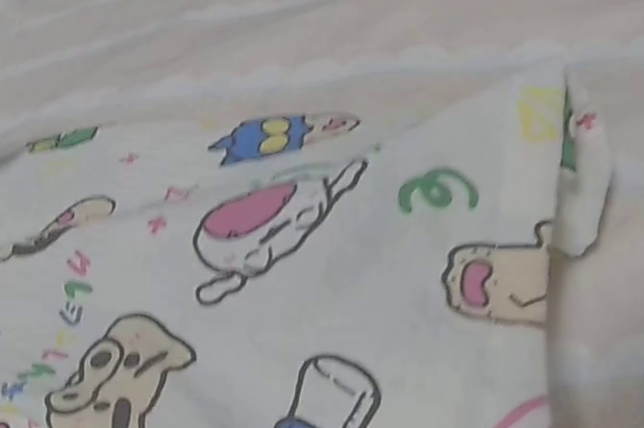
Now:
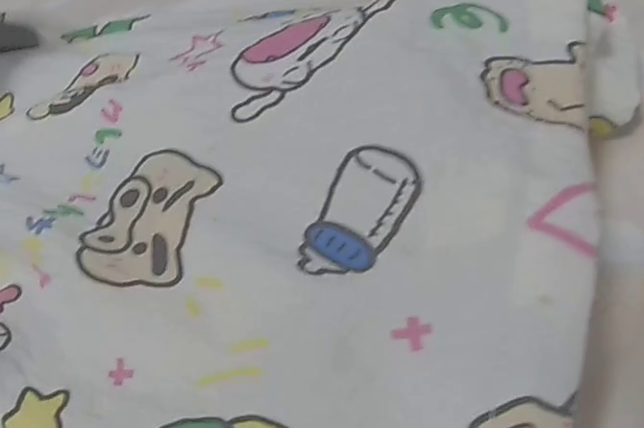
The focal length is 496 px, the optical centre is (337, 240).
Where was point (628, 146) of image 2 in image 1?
[583, 267]
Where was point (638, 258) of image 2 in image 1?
[586, 381]
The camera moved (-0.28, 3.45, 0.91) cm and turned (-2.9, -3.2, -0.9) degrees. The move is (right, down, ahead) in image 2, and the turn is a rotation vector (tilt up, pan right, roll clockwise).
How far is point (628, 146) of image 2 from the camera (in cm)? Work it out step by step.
Same point in image 1: (583, 267)
Lens distortion: too large to triangulate
Depth by eye ≈ 15.8 cm
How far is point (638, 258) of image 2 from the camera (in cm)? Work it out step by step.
Same point in image 1: (586, 381)
Lens distortion: too large to triangulate
Depth by eye ≈ 13.9 cm
